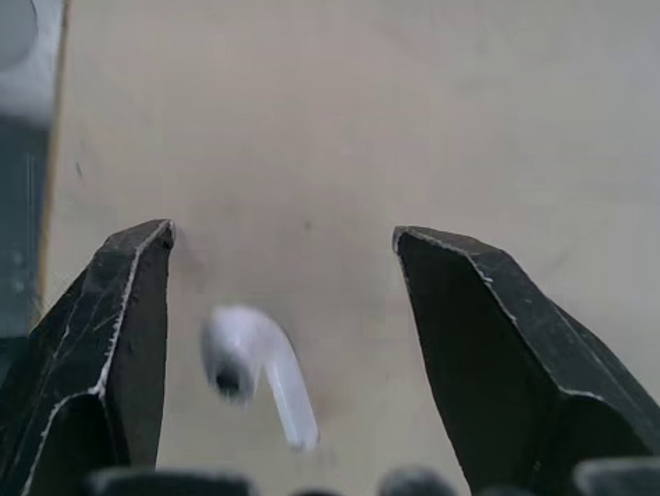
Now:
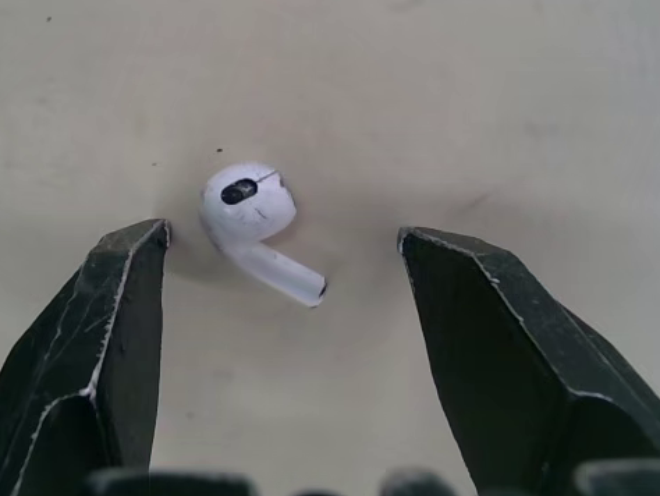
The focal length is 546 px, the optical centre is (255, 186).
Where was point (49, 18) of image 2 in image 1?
[145, 119]
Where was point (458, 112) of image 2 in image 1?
[527, 178]
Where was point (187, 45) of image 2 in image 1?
[270, 134]
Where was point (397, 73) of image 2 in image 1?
[464, 147]
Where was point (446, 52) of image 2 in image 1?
[507, 124]
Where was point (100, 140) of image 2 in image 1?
[194, 226]
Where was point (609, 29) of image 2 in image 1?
[656, 93]
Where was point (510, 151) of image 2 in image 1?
[582, 211]
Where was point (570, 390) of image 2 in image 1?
on the gripper
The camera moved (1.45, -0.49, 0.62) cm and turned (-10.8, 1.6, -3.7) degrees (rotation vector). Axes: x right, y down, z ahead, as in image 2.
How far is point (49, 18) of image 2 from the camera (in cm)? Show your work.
Same point in image 1: (145, 119)
Lens distortion: small
Without the rotation = (145, 119) rotated by (10.8, -1.6, 3.7) degrees = (132, 2)
Parallax in x = 132 - 49 = 83 px
Pixels from centre = 132 - 255 = -123 px
Depth = (focal length * move right - pixels from centre * move ahead) / parallax = (546 * 1.45 - (-123) * 0.62) / 83 = (791.7 - (-76.26)) / 83 = 867.96 / 83 = 10.5 cm
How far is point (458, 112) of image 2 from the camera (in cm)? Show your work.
Same point in image 1: (527, 178)
Lens distortion: small
Without the rotation = (527, 178) rotated by (10.8, -1.6, 3.7) degrees = (516, 92)
Parallax in x = 516 - 458 = 58 px
Pixels from centre = 516 - 255 = 261 px
Depth = (focal length * move right - pixels from centre * move ahead) / parallax = (546 * 1.45 - 261 * 0.62) / 58 = (791.7 - 161.82) / 58 = 629.88 / 58 = 10.9 cm
